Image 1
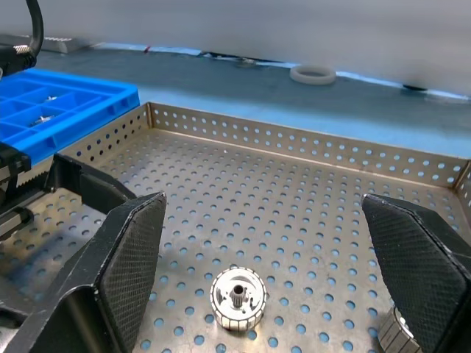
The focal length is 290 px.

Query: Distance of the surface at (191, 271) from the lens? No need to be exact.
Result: 23 cm
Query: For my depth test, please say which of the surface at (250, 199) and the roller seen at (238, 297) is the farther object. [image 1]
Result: The surface at (250, 199)
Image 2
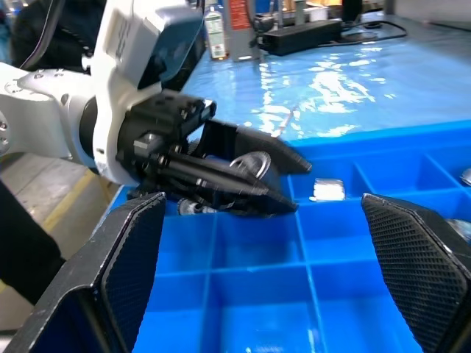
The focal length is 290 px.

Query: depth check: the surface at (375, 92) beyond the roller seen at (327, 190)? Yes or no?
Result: Yes
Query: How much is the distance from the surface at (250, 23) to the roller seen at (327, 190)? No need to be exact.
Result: 61 cm
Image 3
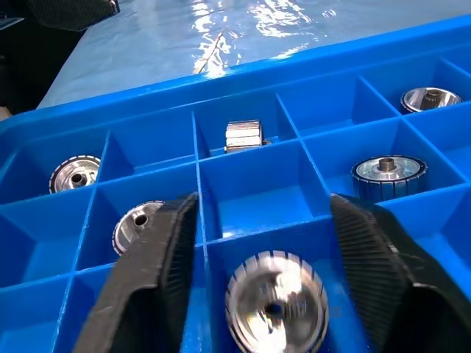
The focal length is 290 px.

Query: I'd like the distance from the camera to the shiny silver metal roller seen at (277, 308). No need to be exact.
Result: 10 cm
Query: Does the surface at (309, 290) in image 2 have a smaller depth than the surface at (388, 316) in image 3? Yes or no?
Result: No
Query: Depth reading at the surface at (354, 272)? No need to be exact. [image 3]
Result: 8 cm
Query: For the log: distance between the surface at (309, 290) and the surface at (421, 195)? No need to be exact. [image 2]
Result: 10 cm
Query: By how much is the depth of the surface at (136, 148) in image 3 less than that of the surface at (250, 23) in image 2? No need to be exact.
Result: 51 cm
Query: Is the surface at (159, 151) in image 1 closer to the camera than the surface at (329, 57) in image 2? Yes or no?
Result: Yes
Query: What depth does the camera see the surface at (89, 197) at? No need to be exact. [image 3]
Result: 15 cm
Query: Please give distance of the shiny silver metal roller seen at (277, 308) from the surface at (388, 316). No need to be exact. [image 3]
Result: 4 cm
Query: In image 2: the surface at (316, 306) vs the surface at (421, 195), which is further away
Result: The surface at (421, 195)
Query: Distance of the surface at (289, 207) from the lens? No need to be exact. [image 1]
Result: 29 cm
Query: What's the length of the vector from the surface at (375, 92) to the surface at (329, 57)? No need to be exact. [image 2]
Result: 28 cm
